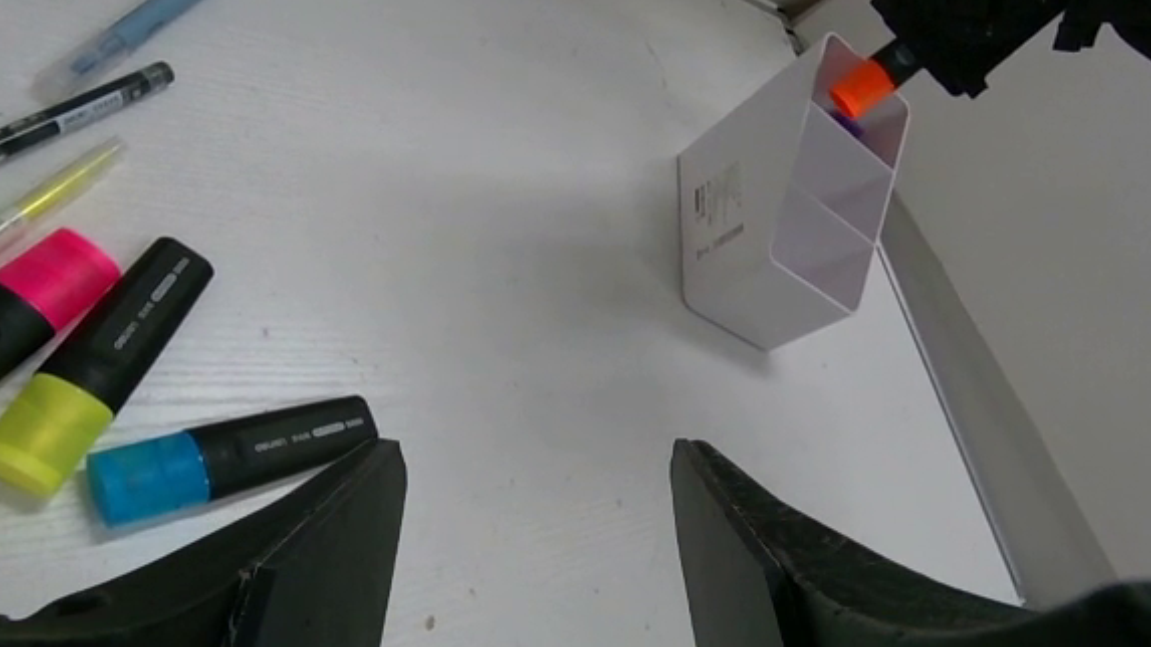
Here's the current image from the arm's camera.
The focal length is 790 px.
Prompt: will need to grip the box, how wide is it
Give it in mm. No need to be exact. Write numbers in words.
Response: One hundred forty-seven millimetres.

Prompt: Which one is more in the foreground, the pale yellow pen at 1,232 or the box?
Response: The pale yellow pen.

Prompt: How far into the scene is the black pen at 103,101, counting from the camera in mm? No need to be exact. Write numbers in words.
Response: Three hundred four millimetres.

Prompt: How far from the box at 786,195 is the black pen at 103,101 in mm? No need to be exact. Write numbers in words.
Response: Three hundred fifty-seven millimetres.

